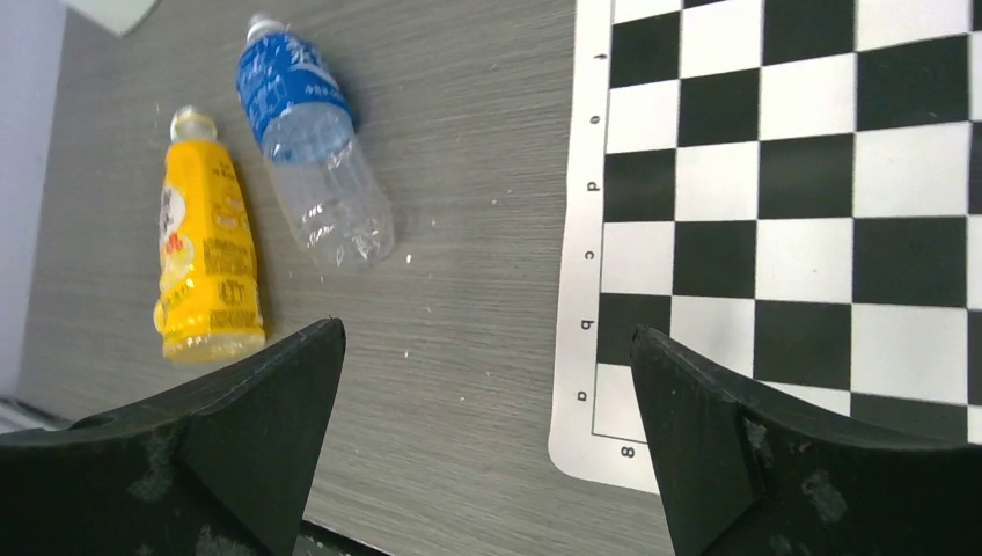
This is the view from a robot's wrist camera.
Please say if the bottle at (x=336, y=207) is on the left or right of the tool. My answer: left.
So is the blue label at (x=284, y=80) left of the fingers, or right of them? Should be left.
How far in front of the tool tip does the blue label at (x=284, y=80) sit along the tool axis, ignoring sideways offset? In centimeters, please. Looks like 22.1 centimeters.
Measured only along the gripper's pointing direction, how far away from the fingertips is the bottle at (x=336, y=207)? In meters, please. Approx. 0.134 meters.
